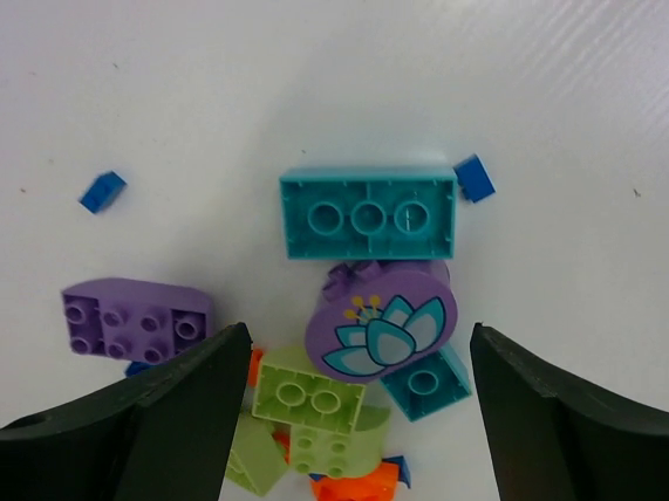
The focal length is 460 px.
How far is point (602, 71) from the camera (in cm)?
16.3
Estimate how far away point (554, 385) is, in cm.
9.3
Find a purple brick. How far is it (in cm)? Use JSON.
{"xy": [121, 318], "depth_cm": 19.0}
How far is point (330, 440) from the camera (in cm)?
21.4
